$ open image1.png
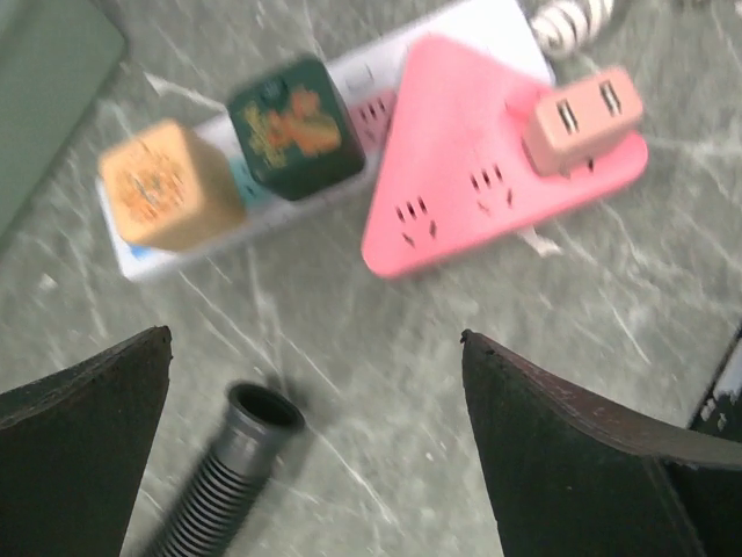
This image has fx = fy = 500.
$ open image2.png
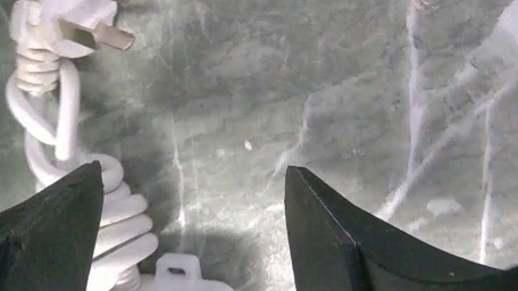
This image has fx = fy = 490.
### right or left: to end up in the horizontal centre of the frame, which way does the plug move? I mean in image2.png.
Right.

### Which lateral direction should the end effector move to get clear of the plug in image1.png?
Left.

